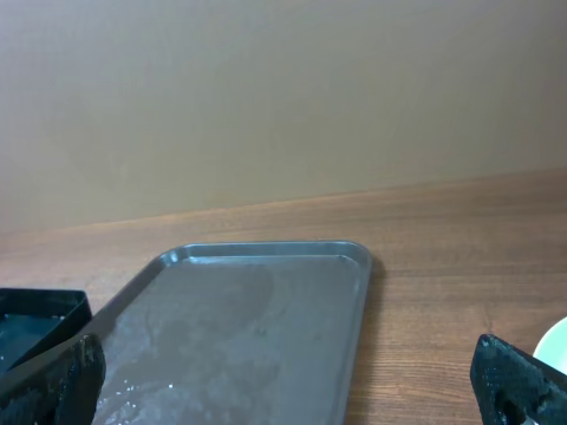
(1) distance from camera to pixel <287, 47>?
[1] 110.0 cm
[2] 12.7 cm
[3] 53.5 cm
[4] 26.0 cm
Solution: [3]
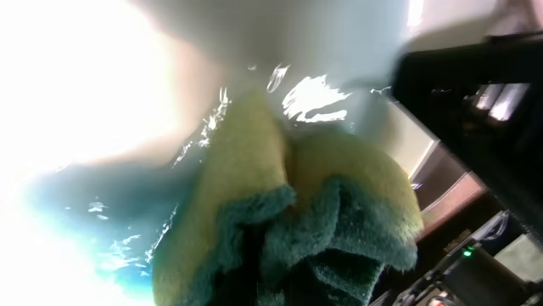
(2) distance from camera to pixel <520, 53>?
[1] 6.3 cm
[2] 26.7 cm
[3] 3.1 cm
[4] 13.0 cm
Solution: [1]
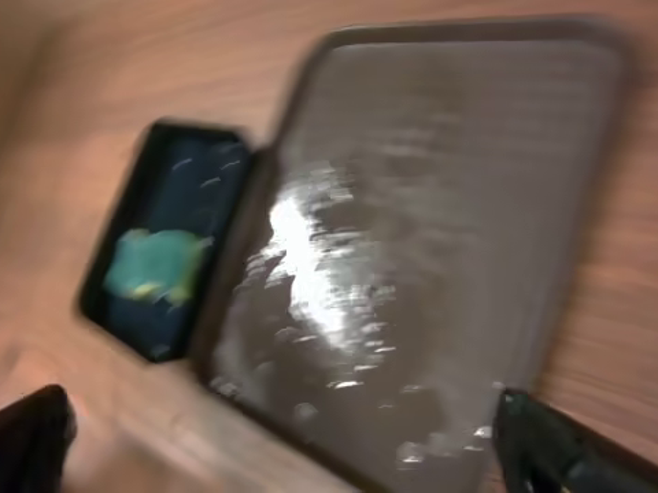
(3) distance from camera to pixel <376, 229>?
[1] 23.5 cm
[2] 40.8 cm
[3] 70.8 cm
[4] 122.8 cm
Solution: [2]
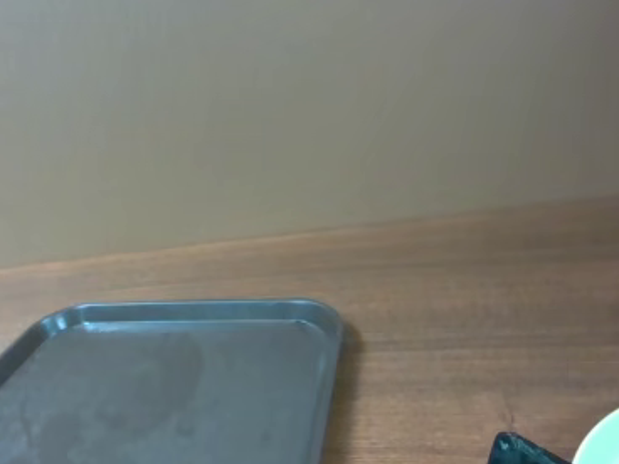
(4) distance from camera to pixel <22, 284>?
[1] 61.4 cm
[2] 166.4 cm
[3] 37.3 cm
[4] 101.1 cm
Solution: [1]
